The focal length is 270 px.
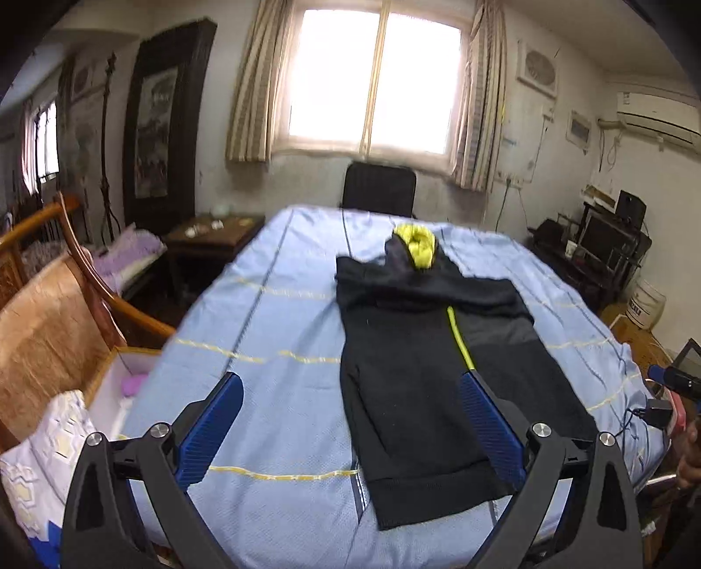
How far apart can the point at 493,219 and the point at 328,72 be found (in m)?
1.40

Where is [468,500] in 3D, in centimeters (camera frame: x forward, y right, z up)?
(17.3, 10.4, -18.1)

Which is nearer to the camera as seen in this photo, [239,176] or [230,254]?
[230,254]

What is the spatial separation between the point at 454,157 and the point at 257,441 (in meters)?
1.65

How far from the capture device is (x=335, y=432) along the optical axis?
0.24m

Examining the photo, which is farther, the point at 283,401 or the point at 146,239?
the point at 146,239

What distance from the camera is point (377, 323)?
15.57 inches

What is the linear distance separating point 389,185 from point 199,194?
125.6 centimetres

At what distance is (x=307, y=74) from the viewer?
46.40 inches

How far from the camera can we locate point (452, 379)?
12.30 inches

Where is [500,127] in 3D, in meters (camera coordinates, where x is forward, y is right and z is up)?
(1.148, 0.856, 0.978)

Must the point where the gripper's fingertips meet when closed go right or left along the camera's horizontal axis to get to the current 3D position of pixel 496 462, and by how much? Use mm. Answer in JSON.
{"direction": "right", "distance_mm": 49}

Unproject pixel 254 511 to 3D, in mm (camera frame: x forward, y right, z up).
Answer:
(159, -79, -175)

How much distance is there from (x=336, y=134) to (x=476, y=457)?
163.8 centimetres

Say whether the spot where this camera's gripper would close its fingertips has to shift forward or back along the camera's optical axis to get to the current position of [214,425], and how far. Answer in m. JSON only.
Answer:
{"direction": "back", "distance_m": 0.050}

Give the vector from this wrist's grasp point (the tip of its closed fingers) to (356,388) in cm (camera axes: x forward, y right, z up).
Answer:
(15.9, 0.6, -6.7)

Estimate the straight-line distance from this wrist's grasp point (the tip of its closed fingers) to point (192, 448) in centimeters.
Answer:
8.4

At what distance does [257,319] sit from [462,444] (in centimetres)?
31.1

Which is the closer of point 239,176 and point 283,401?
point 283,401

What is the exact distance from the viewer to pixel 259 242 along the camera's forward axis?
0.58m

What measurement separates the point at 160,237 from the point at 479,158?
6.378ft

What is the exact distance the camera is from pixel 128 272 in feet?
3.38

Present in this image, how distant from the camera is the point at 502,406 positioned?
7.8 cm

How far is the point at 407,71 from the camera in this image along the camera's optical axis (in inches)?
44.95

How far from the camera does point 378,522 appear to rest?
160mm

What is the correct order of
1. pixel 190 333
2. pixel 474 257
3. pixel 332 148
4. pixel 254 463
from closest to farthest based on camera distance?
pixel 254 463 → pixel 190 333 → pixel 474 257 → pixel 332 148

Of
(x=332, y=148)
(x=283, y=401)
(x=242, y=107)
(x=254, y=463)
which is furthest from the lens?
(x=332, y=148)
